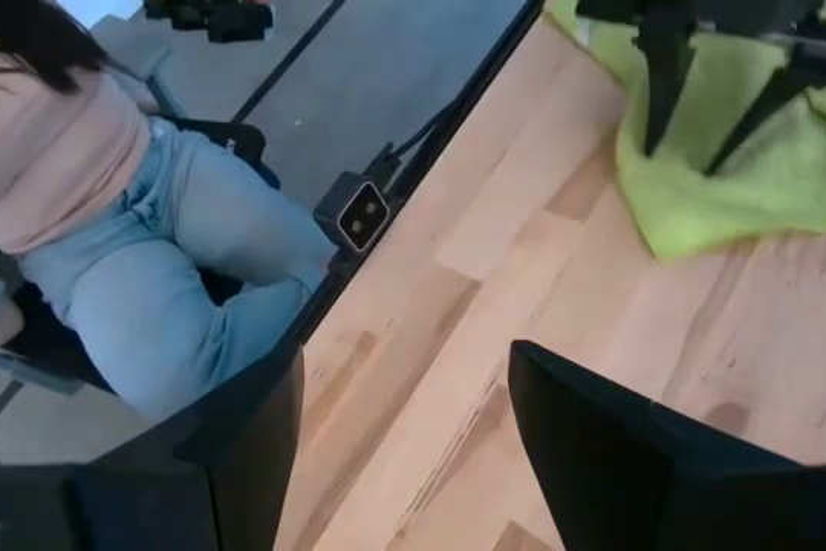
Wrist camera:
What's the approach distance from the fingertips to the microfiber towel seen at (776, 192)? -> 206mm
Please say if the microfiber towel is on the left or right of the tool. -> right
